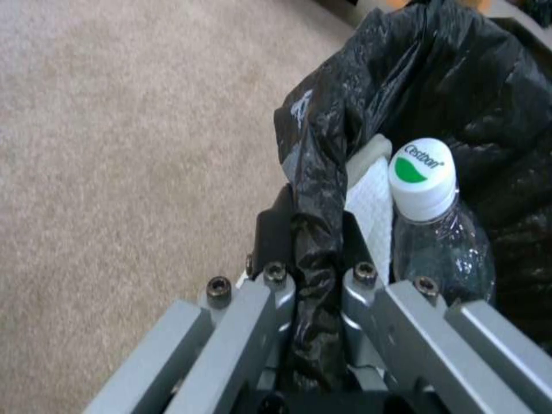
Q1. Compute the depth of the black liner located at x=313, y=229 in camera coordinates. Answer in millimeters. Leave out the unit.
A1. 109

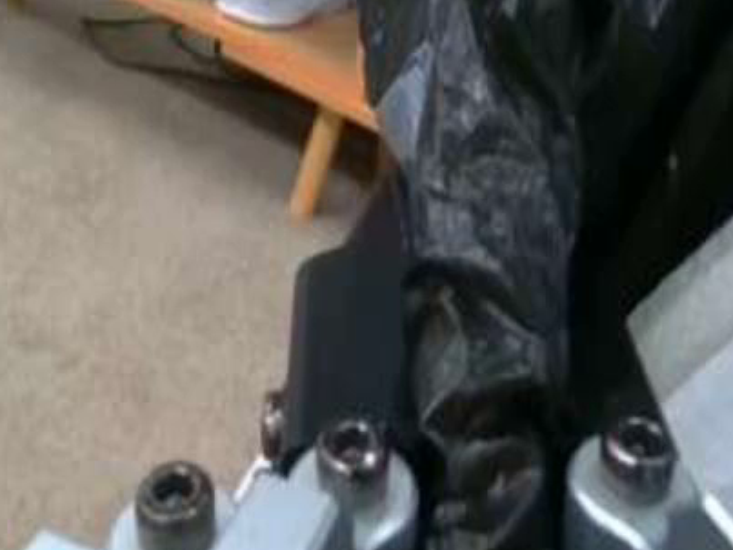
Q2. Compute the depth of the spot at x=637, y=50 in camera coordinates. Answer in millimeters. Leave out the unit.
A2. 132

